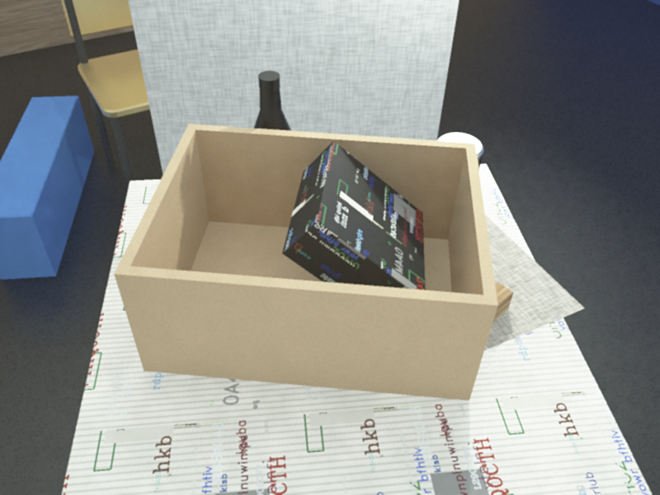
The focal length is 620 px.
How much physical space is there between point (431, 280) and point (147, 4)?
0.771 meters

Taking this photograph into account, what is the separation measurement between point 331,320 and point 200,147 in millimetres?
359

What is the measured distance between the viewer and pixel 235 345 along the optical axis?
2.346 ft

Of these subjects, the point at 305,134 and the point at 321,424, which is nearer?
the point at 321,424

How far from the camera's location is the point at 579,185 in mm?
2565

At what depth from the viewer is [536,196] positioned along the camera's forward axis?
8.208 feet

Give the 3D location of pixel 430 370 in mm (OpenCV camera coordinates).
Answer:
(115, 142, 713)

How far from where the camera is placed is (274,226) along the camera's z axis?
3.180 feet

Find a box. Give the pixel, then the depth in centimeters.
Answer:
(355,226), 74.5 centimeters

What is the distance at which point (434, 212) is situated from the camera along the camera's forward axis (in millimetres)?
921

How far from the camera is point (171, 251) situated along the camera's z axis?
79.7 cm

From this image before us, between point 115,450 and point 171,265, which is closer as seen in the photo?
point 115,450

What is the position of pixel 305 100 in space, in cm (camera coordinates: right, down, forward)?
(-5.3, -32.3, 135.9)

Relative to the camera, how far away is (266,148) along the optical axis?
0.872 m

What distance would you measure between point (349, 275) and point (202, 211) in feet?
0.987

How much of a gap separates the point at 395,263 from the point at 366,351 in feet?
0.394

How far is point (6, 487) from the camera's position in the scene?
157.2cm

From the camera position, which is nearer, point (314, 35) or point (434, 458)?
point (434, 458)
